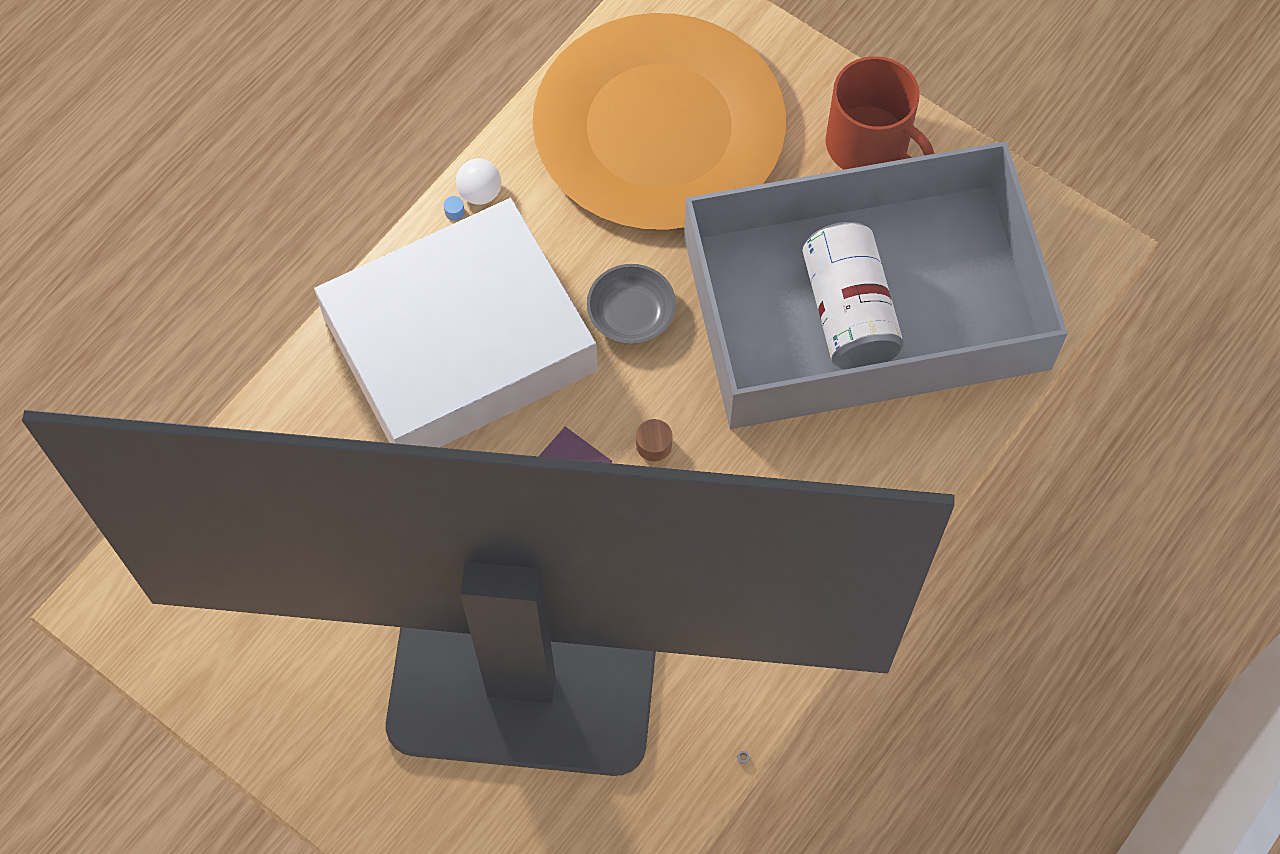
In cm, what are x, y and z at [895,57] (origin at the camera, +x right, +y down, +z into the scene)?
(37.8, -54.7, 292.6)

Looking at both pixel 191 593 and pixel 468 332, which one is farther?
pixel 468 332

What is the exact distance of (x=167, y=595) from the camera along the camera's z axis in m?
1.58

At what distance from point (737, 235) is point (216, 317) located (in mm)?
1131

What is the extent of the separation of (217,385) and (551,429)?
3.486 feet

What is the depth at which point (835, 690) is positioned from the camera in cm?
254.0

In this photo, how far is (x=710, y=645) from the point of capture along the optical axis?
1562mm

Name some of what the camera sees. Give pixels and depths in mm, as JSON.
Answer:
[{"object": "ball", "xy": [478, 181], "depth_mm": 1835}, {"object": "bowl", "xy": [631, 303], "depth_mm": 1825}]

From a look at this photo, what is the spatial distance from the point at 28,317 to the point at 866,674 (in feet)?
4.12

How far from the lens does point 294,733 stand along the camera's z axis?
1.67 meters

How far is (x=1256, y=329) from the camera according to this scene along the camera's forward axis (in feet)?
9.01

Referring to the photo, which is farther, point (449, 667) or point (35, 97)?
point (35, 97)

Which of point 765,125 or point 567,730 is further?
point 765,125

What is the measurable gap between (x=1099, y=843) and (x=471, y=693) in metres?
1.10

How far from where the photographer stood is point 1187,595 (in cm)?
259.0

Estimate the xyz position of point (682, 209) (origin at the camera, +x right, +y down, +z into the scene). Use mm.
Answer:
(40, -204, 1855)

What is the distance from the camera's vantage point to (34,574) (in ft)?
8.54

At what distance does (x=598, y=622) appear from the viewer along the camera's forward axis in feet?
5.04
